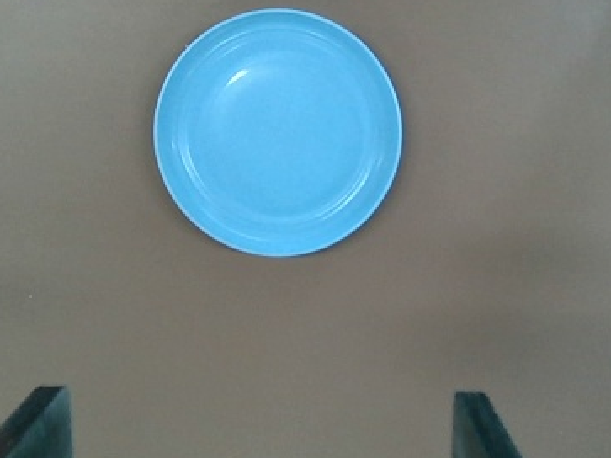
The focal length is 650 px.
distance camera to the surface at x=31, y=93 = 54 cm
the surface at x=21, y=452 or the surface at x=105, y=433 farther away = the surface at x=105, y=433
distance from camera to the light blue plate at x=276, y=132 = 54 cm
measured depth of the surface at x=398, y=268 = 57 cm
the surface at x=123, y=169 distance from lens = 55 cm
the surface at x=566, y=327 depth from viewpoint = 58 cm
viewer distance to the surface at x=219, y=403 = 59 cm
